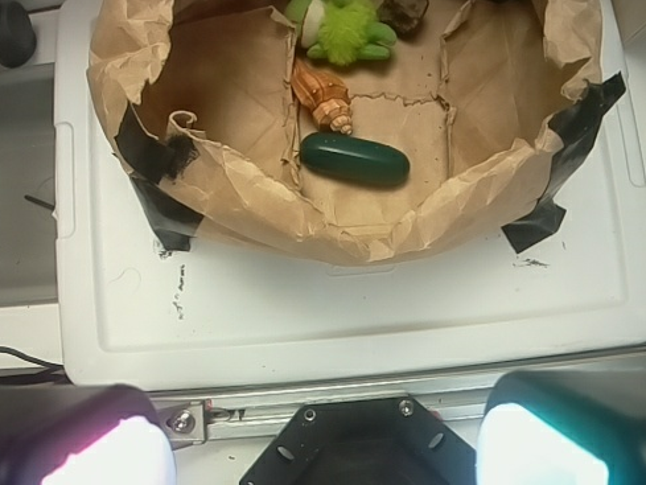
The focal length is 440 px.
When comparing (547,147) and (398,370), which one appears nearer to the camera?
(547,147)

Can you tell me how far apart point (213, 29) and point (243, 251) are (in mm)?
156

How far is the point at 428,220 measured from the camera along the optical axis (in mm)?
169

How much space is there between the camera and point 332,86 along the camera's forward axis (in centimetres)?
27.7

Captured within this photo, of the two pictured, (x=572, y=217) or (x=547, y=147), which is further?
(x=572, y=217)

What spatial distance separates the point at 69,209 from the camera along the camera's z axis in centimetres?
29.5

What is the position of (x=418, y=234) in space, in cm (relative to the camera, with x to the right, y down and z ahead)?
(3.6, -0.3, 16.9)

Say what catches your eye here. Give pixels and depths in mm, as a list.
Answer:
- rock (404,5): 285 mm
- white board (367,313): 285 mm
- plush (342,25): 281 mm

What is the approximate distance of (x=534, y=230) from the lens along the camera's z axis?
27.8cm

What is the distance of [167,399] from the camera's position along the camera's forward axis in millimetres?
282

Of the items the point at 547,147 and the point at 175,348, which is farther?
the point at 175,348

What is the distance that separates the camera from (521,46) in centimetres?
30.0

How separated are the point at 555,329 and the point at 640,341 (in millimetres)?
62

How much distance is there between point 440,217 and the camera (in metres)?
0.169

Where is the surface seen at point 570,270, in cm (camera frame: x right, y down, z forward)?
(16.5, 1.8, 29.0)

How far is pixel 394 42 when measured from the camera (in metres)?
0.289

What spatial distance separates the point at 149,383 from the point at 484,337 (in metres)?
0.222

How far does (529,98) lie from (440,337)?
17.2cm
